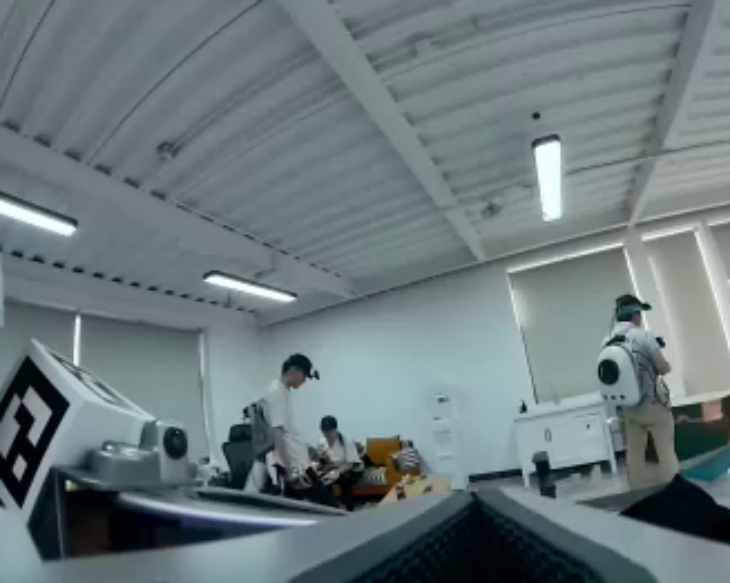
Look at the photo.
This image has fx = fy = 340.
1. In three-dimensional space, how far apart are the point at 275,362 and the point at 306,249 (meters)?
2.36m
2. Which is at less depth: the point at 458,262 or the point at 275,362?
the point at 458,262
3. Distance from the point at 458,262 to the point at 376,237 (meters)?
1.15m
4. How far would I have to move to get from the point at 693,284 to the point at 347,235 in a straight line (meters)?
4.19m
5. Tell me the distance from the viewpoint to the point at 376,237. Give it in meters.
3.77m
